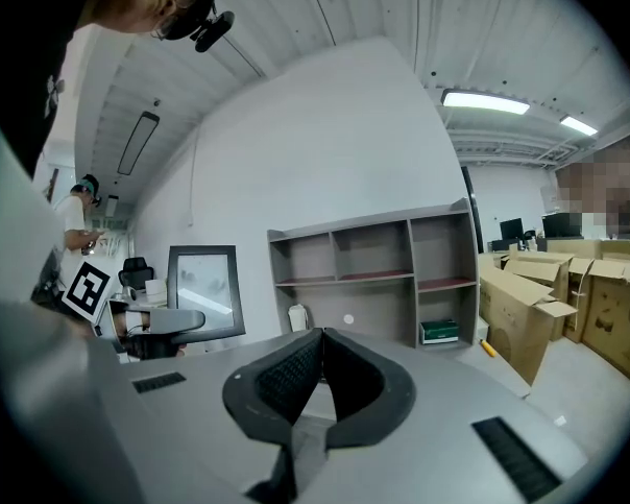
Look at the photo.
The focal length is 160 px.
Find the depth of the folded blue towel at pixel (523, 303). I don't see a folded blue towel.
Estimate the camera's range to the point at (443, 140). 54.7 centimeters
Need the farther of the point at (451, 136) and the point at (259, 226) from the camera. the point at (451, 136)
